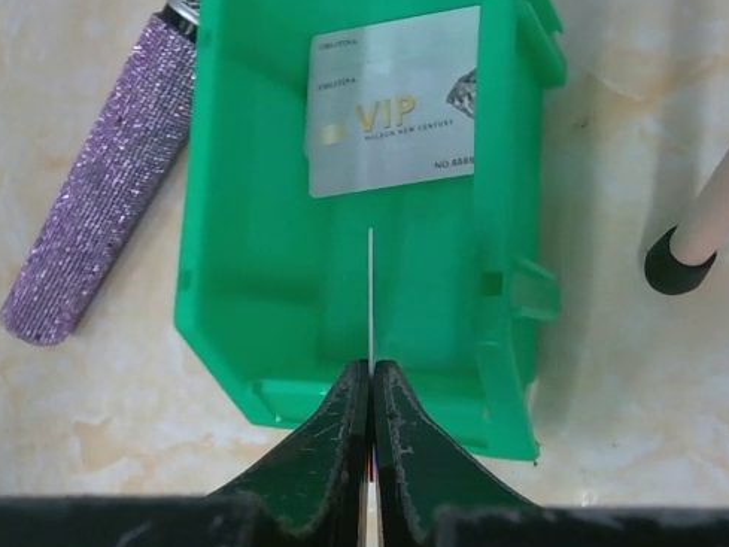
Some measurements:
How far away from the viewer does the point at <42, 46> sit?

It's 41.5 cm away.

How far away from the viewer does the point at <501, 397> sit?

It's 19.4 cm away.

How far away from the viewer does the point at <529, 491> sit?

It's 24.3 cm away.

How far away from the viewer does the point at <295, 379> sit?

It's 25.1 cm away.

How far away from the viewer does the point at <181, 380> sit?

It's 33.1 cm away.

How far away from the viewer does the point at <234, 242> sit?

It's 24.3 cm away.

